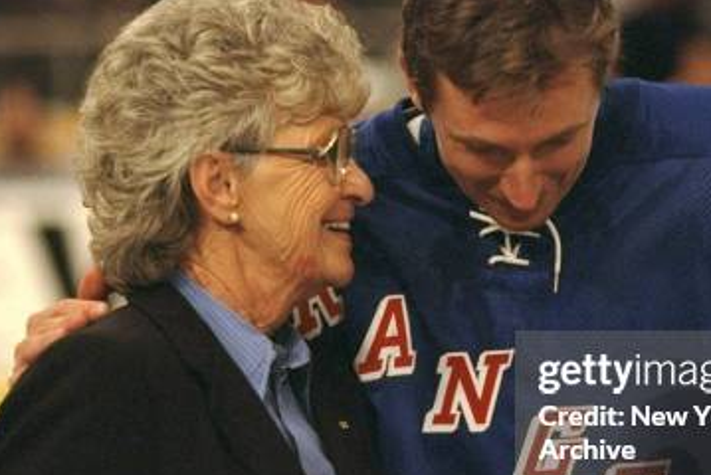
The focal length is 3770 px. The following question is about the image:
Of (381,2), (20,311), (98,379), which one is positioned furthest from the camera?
(381,2)

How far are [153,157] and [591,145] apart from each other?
2.23 feet

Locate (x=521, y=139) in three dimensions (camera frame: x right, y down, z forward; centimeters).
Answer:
(19, -11, 437)

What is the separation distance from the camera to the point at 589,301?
4602mm

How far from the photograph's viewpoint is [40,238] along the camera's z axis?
12187 millimetres

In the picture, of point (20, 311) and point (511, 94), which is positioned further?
point (20, 311)

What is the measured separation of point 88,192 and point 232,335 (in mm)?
236

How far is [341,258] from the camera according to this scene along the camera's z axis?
14.8ft

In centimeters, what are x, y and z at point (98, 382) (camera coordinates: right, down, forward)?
(-28, 16, 407)

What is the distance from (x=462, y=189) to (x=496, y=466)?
0.38 m

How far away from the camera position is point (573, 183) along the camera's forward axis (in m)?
4.67

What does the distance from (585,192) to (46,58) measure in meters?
9.80

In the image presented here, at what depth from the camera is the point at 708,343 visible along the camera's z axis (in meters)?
4.56

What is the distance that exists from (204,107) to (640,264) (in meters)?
0.68

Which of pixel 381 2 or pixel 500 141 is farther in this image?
pixel 381 2

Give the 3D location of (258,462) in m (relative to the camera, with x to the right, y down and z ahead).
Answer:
(-0.11, 0.25, 4.18)

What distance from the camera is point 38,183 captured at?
12.5m

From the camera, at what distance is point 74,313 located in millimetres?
4371

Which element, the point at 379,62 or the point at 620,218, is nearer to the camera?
the point at 620,218

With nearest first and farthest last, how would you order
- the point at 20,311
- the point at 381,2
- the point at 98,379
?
the point at 98,379 < the point at 20,311 < the point at 381,2

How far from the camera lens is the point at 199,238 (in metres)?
4.42

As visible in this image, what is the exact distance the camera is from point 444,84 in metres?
4.39

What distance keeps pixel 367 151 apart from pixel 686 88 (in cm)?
42
